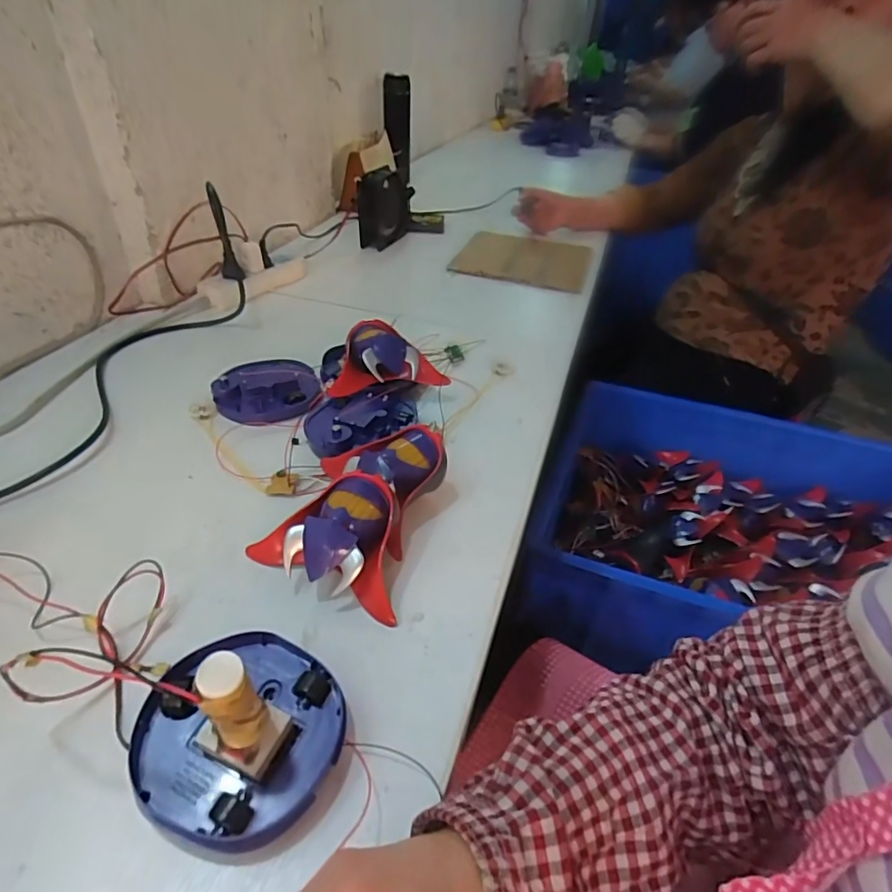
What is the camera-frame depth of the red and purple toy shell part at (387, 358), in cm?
59.0
